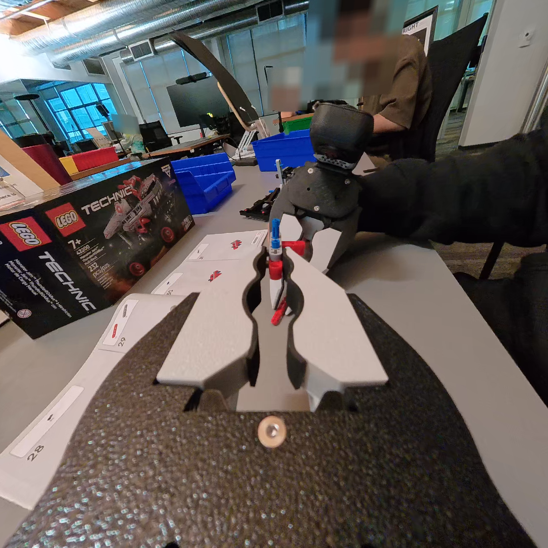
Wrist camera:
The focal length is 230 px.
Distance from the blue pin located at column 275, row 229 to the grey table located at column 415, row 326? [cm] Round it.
16
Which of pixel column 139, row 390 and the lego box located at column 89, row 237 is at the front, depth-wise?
pixel column 139, row 390
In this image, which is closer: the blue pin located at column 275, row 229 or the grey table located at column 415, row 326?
blue pin
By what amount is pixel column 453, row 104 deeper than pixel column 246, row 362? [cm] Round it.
439
